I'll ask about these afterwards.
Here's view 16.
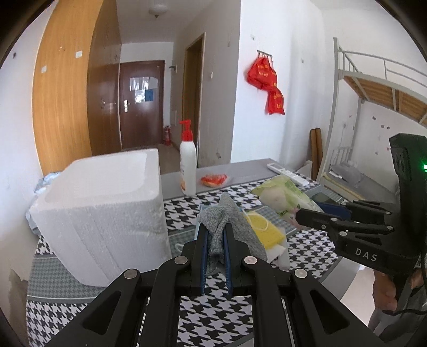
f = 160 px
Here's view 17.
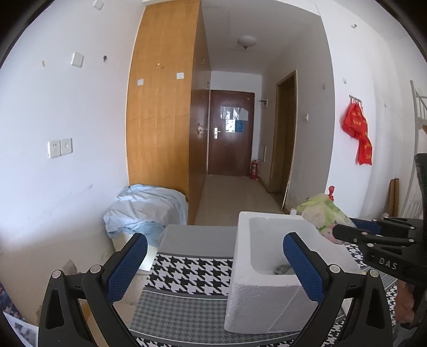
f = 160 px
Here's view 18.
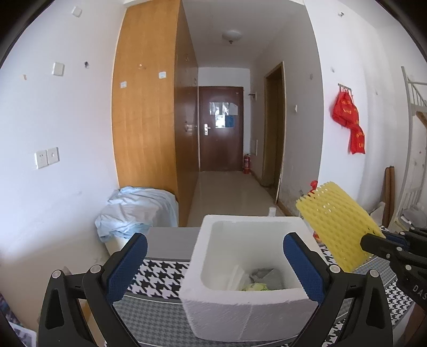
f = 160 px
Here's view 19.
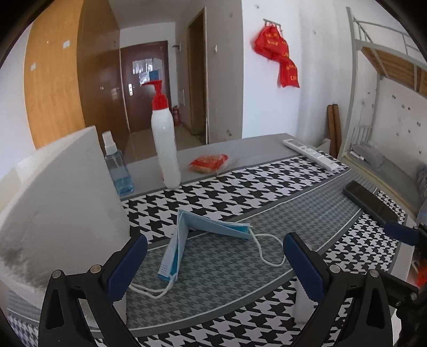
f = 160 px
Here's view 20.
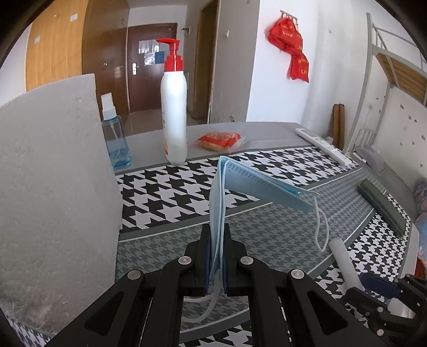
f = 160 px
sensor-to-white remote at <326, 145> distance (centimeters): 35.5
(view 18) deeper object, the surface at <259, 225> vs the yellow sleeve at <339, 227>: surface at <259, 225>
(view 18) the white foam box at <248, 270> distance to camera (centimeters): 30.3
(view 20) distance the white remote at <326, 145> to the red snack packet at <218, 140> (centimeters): 29.6
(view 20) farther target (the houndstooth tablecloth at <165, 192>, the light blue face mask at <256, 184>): houndstooth tablecloth
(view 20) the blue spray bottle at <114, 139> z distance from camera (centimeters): 22.2
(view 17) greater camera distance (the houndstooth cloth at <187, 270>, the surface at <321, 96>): surface at <321, 96>
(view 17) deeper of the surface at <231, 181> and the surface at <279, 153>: surface at <231, 181>
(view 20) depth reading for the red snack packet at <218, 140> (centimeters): 29.8
